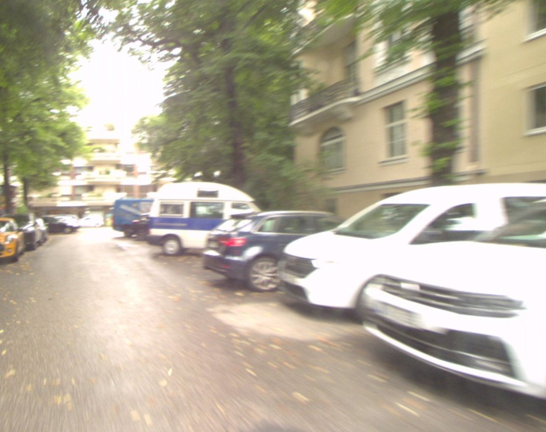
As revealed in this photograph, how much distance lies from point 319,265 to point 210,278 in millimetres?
2882

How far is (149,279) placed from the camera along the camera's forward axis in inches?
384

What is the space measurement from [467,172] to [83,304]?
573 inches

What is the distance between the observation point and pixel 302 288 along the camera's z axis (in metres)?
6.13

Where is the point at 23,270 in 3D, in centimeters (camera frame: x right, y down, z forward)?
(-711, 155, 1103)

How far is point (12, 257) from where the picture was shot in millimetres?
11925

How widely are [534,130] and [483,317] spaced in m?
13.8

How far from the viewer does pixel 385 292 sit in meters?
4.38

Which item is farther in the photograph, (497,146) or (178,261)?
(497,146)

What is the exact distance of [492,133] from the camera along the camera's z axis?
16443 mm

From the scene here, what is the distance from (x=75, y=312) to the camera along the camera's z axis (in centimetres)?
657

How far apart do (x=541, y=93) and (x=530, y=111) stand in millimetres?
2032

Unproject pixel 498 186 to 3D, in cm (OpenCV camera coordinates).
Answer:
(672, -93, 1631)

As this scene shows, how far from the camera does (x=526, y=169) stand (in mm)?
15537

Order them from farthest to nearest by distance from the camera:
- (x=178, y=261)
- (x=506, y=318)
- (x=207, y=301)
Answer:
(x=178, y=261), (x=207, y=301), (x=506, y=318)

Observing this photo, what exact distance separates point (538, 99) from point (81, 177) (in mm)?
49784

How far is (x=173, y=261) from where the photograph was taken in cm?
1369

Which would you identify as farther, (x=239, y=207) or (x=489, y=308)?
(x=239, y=207)

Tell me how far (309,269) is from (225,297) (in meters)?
2.60

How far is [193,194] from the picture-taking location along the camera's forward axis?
1372cm

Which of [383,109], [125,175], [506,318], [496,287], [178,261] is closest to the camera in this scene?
[506,318]

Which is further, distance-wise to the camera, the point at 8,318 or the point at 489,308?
the point at 8,318

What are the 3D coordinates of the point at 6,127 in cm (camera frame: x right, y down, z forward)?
(-1697, -573, 2456)
